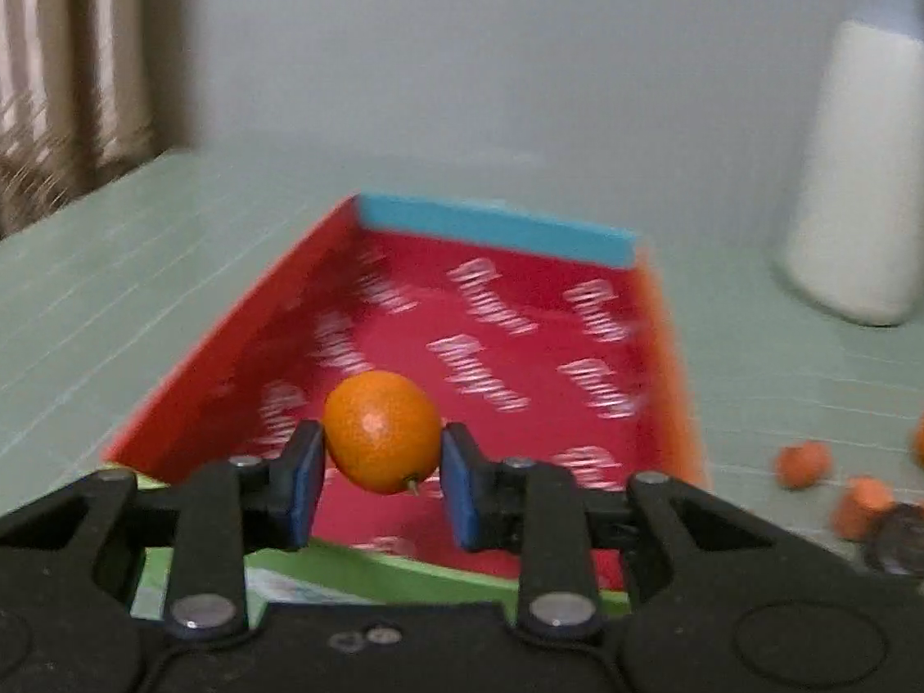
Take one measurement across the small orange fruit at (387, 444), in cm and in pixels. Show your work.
Real size ~ 3.0 cm
Edges: (368, 371), (400, 493)
Apparent size = sqrt((400 - 368)**2 + (493 - 371)**2) = 126 px
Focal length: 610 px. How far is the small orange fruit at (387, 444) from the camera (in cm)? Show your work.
Depth = focal length * real size / apparent size = 610 * 3.0 / 126 = 14.5 cm
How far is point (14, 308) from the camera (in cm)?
32.6
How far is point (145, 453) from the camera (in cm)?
16.9
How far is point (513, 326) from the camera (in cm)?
33.0
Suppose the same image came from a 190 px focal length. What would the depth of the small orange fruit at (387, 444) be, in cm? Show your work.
Depth = focal length * real size / apparent size = 190 * 3.0 / 126 = 4.5 cm
